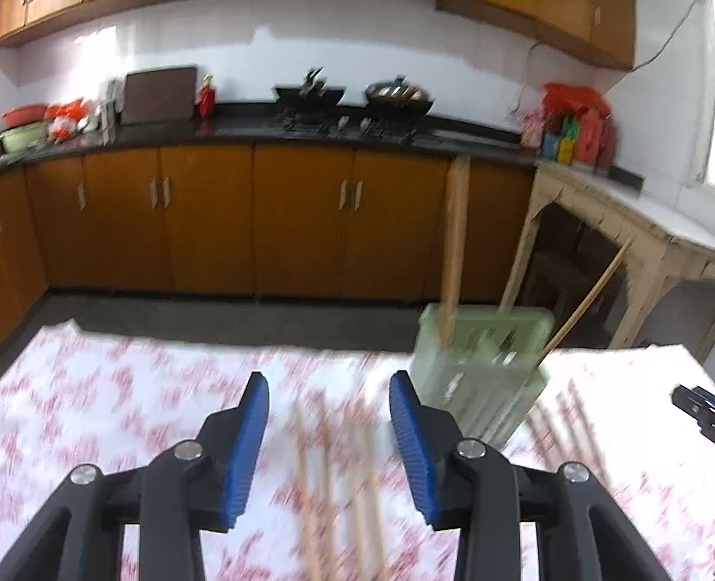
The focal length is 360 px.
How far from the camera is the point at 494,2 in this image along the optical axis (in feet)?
3.73

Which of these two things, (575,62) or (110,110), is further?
(575,62)

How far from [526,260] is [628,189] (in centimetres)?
64.6

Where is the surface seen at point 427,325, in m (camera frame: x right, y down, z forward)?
(0.056, 0.028, 0.286)

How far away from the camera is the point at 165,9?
125.0 cm

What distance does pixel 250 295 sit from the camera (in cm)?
156.5

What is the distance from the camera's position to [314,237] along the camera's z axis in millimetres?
1446

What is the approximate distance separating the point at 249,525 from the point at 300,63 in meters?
1.85

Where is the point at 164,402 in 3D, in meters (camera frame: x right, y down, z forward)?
(-0.208, 0.122, 0.339)

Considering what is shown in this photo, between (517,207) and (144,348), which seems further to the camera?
(517,207)

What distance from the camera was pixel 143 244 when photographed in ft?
4.42

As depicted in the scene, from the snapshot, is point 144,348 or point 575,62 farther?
point 575,62

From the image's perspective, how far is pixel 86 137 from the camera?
1.25m

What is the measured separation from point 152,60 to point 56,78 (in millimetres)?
685

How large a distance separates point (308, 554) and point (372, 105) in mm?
1575

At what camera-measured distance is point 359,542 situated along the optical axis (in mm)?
248

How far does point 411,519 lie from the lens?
0.27 m

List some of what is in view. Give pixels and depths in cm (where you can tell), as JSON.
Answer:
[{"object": "pale green utensil holder", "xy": [479, 374], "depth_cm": 26.3}, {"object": "worn pale side table", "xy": [643, 238]}]
